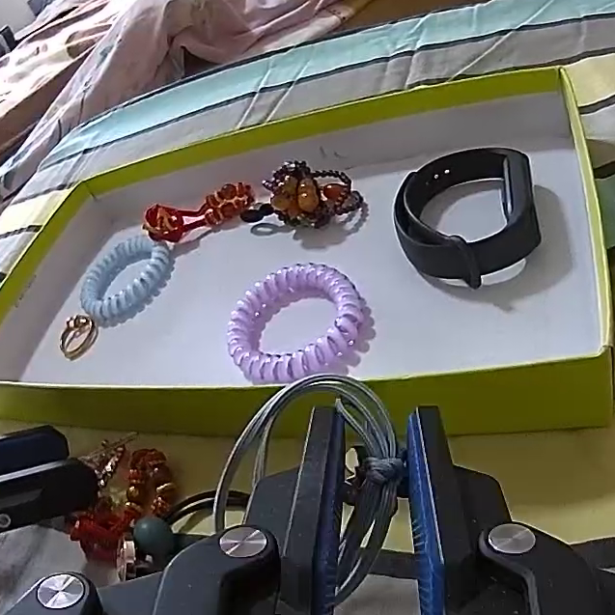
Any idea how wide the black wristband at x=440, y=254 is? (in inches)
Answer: 2
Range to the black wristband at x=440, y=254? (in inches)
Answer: 8
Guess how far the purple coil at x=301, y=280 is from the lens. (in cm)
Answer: 23
